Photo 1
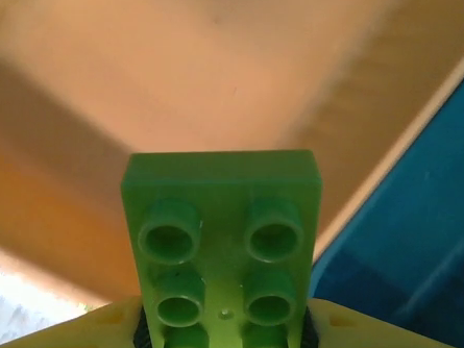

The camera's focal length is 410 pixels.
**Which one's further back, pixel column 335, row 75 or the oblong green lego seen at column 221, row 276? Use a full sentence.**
From the camera's viewpoint, the farther of pixel column 335, row 75 and the oblong green lego seen at column 221, row 276 is pixel column 335, row 75.

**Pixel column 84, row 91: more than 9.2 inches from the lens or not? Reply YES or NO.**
NO

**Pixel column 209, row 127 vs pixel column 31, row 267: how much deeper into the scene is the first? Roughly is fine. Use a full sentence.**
The depth gap between pixel column 31, row 267 and the farther pixel column 209, row 127 is 3 inches.

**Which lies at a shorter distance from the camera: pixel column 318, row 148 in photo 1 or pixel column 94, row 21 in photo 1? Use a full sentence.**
For pixel column 318, row 148 in photo 1 versus pixel column 94, row 21 in photo 1, closer to the camera is pixel column 94, row 21 in photo 1.

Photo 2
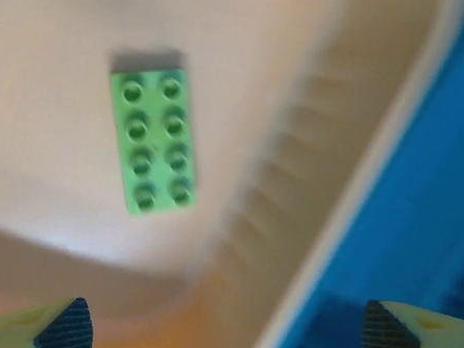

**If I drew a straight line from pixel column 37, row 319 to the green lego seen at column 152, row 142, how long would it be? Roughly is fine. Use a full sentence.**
The actual distance between pixel column 37, row 319 and the green lego seen at column 152, row 142 is close to 4 inches.

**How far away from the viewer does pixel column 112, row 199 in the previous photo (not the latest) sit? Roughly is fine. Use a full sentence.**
The distance from the camera to pixel column 112, row 199 in the previous photo (not the latest) comes out to 8 inches.

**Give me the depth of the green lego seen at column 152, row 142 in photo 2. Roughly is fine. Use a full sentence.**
The photo places the green lego seen at column 152, row 142 in photo 2 at a depth of 7 inches.

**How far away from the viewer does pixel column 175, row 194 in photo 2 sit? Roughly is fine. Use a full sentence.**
The distance from the camera to pixel column 175, row 194 in photo 2 comes out to 7 inches.

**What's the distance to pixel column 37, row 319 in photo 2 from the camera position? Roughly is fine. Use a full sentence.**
The depth of pixel column 37, row 319 in photo 2 is 3 inches.

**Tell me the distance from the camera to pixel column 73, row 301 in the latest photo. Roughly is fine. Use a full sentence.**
In camera coordinates, pixel column 73, row 301 in the latest photo has a depth of 3 inches.

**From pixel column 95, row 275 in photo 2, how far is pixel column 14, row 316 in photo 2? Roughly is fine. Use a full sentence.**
distance from pixel column 95, row 275 in photo 2 to pixel column 14, row 316 in photo 2 is roughly 5 inches

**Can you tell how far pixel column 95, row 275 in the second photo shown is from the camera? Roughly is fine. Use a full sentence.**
Measured from the camera, pixel column 95, row 275 in the second photo shown is 8 inches away.

